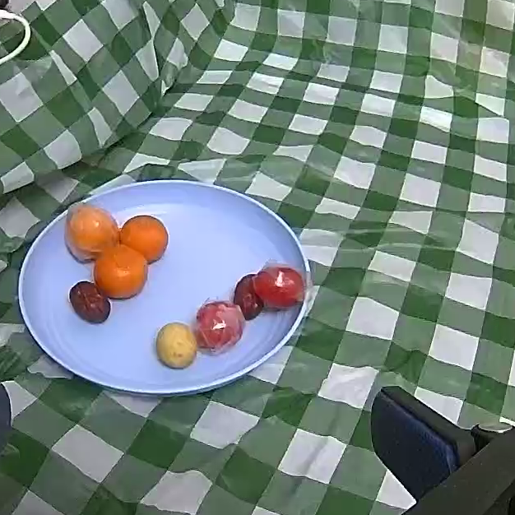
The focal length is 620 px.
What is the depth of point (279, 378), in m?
0.386
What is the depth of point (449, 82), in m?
0.621
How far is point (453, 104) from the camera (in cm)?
60.1
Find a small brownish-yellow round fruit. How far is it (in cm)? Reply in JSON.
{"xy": [176, 346], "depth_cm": 38.1}
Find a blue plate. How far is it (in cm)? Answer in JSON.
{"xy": [226, 234], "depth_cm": 47.0}
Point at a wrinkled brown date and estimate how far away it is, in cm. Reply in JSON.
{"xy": [89, 302], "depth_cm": 41.0}
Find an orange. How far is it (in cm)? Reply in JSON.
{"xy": [121, 268], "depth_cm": 42.0}
